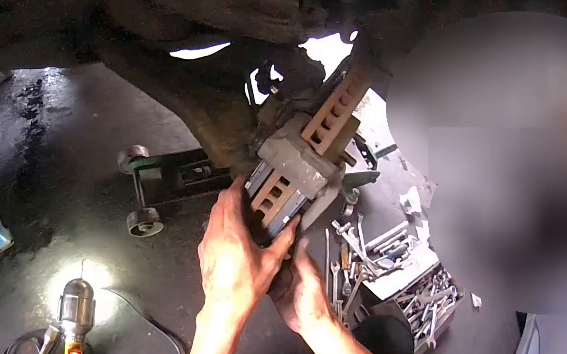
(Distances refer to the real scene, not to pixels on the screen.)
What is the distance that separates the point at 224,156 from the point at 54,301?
0.551 m

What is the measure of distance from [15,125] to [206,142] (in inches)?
30.82

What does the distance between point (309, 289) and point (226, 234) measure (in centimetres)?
13.7

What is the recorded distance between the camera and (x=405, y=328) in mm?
794

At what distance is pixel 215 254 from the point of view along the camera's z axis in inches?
11.16

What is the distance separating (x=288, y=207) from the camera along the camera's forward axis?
0.957 ft

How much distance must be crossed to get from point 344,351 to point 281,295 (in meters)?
0.122

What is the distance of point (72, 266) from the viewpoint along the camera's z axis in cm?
57.4

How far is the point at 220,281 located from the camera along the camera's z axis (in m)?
0.281

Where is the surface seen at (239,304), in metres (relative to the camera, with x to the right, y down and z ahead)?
(-0.041, 0.129, 0.277)

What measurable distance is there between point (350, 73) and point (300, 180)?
14.5cm

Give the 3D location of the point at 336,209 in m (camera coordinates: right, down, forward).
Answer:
(0.190, 0.107, 1.020)

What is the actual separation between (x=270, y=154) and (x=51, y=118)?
93.0cm

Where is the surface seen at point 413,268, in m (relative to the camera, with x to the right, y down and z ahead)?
(0.523, 0.325, 1.029)

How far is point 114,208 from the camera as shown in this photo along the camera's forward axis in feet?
2.296

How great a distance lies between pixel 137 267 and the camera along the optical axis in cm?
65.8

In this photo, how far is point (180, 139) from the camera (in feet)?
3.042

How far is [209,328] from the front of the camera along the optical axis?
278 mm
